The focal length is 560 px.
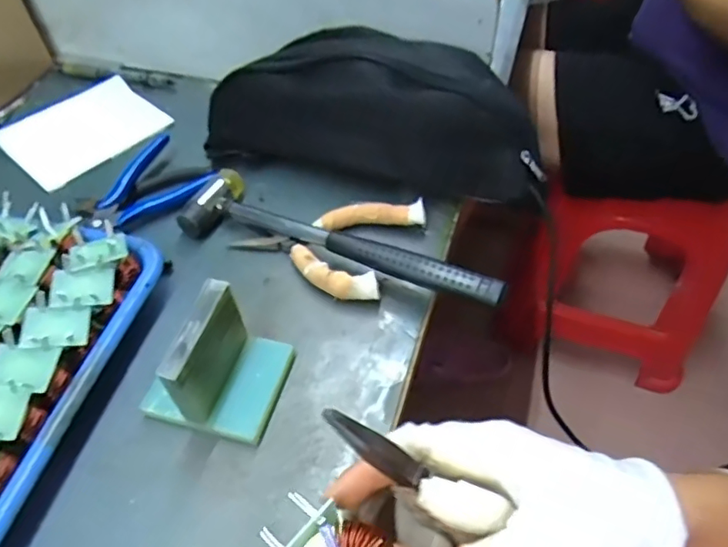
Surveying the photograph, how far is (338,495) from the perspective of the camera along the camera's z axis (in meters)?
0.237

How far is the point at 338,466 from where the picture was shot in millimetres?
317

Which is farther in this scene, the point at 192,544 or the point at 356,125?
the point at 356,125

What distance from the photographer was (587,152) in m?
0.874

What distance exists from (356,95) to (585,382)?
104.1 cm

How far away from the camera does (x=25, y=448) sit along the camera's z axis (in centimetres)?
30.9

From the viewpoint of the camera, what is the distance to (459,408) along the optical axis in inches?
46.81

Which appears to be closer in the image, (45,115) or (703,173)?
(45,115)

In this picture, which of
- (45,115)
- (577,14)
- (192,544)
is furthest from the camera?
(577,14)

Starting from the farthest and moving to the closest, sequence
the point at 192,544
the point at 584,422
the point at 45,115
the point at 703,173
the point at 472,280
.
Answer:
the point at 584,422 → the point at 703,173 → the point at 45,115 → the point at 472,280 → the point at 192,544

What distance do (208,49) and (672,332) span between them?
0.944m

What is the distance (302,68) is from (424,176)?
0.409 feet

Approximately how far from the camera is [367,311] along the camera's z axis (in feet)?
1.262

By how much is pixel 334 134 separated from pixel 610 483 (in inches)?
12.49

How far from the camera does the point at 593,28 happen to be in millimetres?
960

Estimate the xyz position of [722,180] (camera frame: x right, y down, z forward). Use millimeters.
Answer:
(525, -136, 820)

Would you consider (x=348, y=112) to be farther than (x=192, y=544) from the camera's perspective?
Yes

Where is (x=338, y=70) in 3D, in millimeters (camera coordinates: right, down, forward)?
(-19, -151, 419)

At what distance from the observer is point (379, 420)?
13.19 inches

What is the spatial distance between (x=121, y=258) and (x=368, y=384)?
0.186 meters

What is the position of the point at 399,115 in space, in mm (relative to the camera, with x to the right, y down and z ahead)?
(26, -118, 418)

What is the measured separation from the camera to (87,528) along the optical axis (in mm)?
300

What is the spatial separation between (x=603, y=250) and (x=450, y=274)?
1.200 meters
